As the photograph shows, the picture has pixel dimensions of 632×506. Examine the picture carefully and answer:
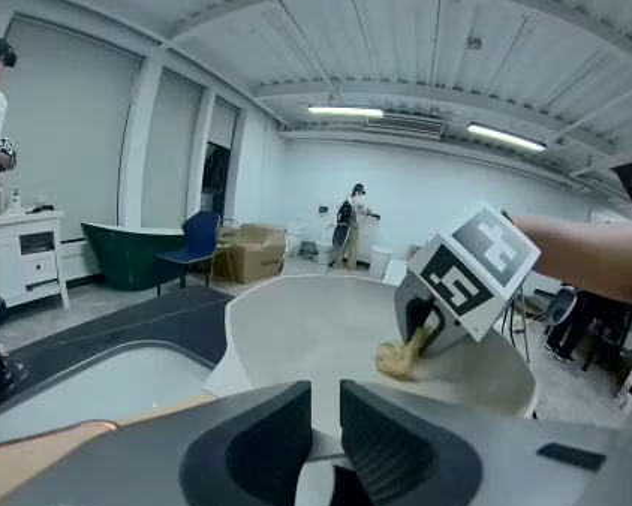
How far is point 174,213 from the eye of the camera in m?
2.99

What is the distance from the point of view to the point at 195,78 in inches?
101.16

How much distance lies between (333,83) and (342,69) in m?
0.30

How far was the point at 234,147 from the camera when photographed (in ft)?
12.41

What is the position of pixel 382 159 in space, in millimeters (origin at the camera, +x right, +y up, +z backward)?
(1308, 1881, -4259)

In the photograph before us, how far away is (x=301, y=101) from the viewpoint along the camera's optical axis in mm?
3678

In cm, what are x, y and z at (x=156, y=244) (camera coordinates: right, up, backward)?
(-157.0, 10.4, -198.4)

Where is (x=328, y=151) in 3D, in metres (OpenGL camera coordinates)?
(0.258, 2.140, -4.591)

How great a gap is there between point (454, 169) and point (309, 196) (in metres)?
2.98

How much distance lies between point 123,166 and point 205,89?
1723mm

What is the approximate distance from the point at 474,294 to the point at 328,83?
11.285 ft

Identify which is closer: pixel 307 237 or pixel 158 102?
pixel 158 102

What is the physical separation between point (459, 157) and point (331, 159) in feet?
8.33

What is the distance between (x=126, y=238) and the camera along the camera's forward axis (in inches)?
68.68

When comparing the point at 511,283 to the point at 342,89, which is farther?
the point at 342,89

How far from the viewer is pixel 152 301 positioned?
1.247 feet

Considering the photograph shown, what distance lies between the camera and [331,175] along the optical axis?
4.61 m

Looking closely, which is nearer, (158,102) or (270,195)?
(158,102)

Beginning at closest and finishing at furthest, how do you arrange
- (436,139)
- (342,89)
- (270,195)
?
(342,89) → (436,139) → (270,195)

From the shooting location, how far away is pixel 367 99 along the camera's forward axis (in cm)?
329.7

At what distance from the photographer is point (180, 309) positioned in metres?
0.38

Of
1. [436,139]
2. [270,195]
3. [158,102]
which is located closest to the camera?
[158,102]

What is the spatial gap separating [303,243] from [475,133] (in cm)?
399.5
